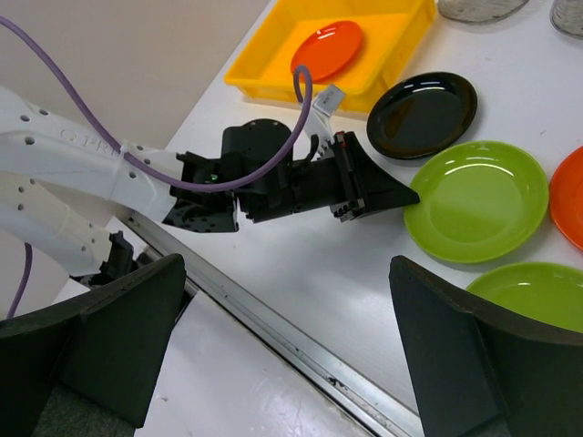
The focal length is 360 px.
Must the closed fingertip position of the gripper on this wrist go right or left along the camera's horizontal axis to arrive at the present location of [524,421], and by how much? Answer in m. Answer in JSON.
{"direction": "right", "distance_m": 0.046}

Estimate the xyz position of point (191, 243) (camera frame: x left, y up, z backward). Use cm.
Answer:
(19.6, -5.0, -64.8)

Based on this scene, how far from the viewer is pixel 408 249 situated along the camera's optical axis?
0.43 metres

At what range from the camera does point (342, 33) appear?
677mm

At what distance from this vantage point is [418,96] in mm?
521

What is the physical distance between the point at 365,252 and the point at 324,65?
392 millimetres

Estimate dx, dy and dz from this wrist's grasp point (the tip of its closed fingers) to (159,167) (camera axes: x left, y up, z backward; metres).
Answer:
(0.133, 0.067, -0.206)

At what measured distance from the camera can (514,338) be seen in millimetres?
64

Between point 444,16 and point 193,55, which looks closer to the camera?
point 444,16

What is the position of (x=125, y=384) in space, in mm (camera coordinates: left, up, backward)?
(49, -48, -100)

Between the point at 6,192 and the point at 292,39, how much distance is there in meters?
0.63

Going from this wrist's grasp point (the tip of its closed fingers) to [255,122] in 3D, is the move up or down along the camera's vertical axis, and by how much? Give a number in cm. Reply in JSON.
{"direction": "up", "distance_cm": 11.0}

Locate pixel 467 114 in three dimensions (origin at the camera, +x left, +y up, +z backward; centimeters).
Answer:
(-21.6, 13.0, -45.5)

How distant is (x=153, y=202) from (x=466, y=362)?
339 mm

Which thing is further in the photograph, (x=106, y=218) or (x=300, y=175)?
(x=106, y=218)

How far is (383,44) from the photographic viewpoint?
622 mm

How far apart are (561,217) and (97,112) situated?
0.82 meters

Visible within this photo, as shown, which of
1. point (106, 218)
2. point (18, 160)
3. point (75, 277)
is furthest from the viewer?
point (106, 218)

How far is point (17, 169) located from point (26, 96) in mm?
468

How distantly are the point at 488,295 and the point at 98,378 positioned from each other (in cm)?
36.4

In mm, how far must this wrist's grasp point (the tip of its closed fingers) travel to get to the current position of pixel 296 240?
376

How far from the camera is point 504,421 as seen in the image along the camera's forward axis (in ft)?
0.23

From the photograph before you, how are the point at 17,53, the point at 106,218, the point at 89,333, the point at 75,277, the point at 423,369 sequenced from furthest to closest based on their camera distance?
1. the point at 106,218
2. the point at 17,53
3. the point at 75,277
4. the point at 423,369
5. the point at 89,333

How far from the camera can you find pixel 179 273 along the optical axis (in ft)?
0.47

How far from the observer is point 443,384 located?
0.09 metres

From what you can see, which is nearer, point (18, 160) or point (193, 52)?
point (18, 160)

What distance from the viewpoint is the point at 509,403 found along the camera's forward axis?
0.211 ft
